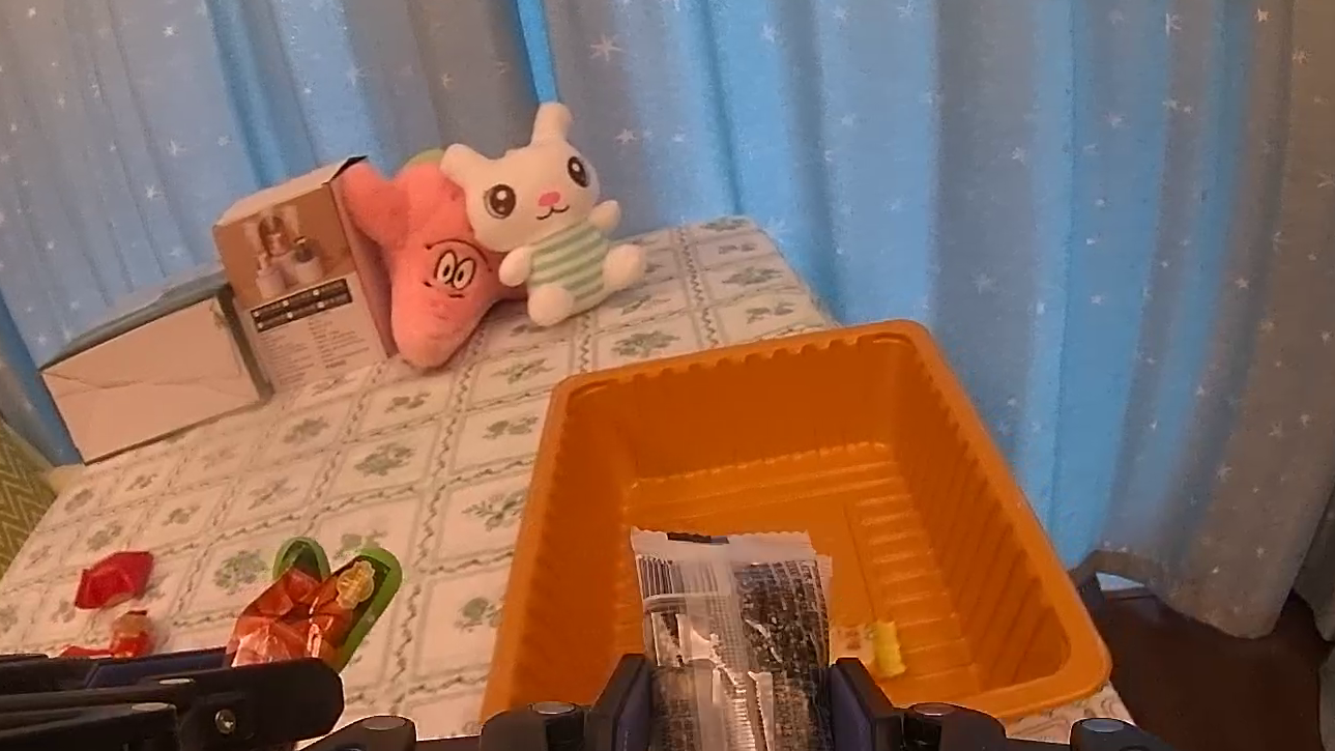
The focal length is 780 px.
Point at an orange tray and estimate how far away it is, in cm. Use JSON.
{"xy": [854, 439], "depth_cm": 45.8}
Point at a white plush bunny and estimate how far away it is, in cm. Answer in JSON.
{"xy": [532, 201], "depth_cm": 60.9}
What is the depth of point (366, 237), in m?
0.64
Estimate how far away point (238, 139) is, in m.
0.83
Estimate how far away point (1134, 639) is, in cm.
121.0
